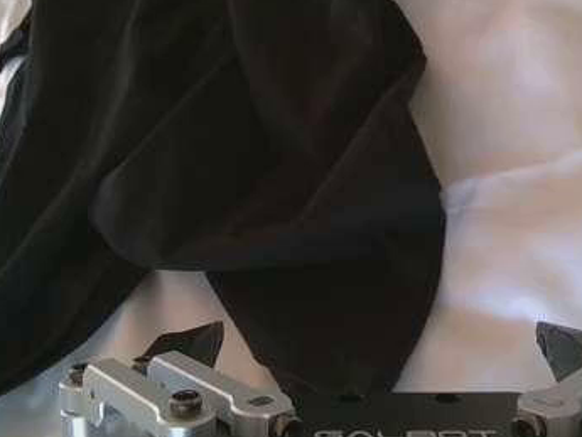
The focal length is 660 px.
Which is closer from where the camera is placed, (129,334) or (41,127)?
(129,334)

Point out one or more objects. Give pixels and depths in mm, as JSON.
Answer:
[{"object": "T-shirt", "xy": [255, 110], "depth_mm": 352}]

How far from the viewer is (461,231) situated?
0.901 ft

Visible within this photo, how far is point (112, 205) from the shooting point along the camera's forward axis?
13.53 inches

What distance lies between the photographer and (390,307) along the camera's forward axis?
27.5 centimetres

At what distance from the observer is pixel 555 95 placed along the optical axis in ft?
0.893

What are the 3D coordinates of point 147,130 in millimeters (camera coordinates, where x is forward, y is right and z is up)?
(373, -79, 49)

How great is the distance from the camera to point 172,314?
34.0cm

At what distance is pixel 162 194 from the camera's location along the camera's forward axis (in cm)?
33.2

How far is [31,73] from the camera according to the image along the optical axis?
457 mm

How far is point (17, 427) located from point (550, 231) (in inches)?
11.67

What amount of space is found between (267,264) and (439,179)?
87mm

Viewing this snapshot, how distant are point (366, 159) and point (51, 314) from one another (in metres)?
0.196

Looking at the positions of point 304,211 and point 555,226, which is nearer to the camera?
point 555,226

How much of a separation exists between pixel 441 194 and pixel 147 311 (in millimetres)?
165

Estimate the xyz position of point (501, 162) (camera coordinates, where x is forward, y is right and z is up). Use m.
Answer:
(0.276, 0.091, 0.024)

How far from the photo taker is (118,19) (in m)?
0.481

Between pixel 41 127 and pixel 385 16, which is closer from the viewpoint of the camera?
pixel 385 16
